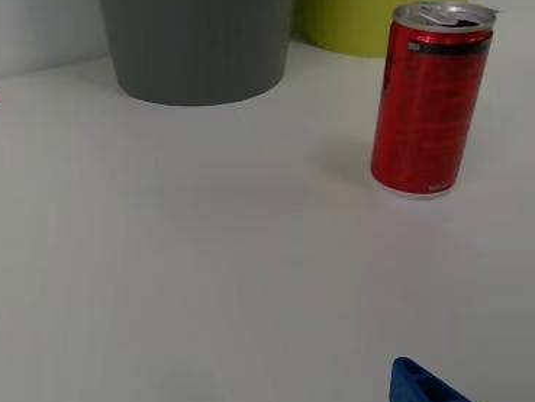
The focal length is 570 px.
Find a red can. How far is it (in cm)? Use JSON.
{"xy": [431, 99], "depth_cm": 30.5}
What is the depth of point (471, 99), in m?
0.309
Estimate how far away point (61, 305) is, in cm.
28.2
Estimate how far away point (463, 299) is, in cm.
27.0
